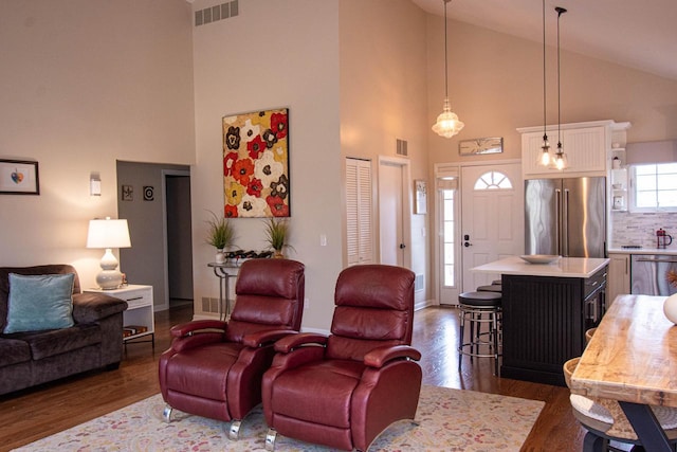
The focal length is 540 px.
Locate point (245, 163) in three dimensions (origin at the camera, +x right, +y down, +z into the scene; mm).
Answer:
(-1161, -783, 6828)

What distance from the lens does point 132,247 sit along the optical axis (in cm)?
773

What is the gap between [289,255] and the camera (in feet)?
21.4

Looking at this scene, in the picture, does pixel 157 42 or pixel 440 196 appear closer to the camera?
pixel 157 42

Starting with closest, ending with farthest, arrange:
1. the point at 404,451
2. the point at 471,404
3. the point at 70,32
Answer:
the point at 404,451 < the point at 471,404 < the point at 70,32

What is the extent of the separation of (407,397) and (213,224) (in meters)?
4.37

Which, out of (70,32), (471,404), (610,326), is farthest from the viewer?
(70,32)

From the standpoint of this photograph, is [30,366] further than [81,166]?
No

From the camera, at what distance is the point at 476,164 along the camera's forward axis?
7.89 m

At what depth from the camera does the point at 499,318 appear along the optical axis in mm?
5457

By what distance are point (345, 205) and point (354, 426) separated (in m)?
3.42

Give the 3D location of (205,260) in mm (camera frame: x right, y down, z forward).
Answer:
(-1779, 468, 7293)

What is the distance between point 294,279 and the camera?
4.17 metres

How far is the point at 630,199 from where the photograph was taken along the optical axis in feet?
23.0

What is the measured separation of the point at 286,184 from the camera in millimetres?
6492

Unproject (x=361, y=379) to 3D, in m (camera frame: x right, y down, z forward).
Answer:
(0.13, 0.90, 3.19)

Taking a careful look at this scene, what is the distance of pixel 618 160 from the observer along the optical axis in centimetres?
678

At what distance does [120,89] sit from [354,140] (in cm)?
280

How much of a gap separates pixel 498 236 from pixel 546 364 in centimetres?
343

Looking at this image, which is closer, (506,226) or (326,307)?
(326,307)

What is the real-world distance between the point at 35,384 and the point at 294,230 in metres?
3.09

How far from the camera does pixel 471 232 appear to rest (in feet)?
26.2

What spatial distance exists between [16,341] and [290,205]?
3157 millimetres
